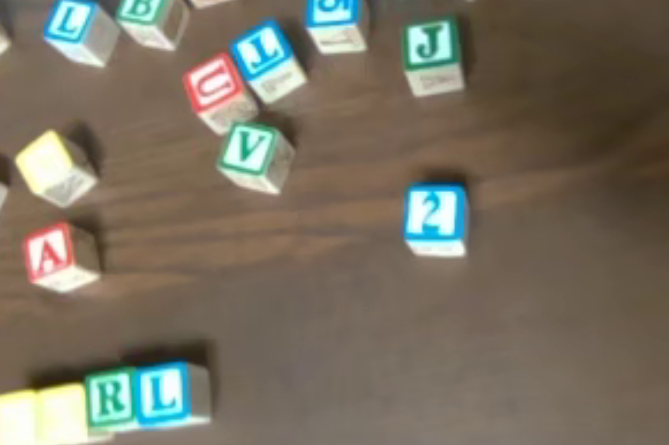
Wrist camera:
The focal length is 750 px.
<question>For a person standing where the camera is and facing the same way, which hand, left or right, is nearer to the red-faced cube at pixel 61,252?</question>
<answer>left</answer>
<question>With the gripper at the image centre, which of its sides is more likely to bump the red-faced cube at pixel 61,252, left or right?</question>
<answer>left</answer>
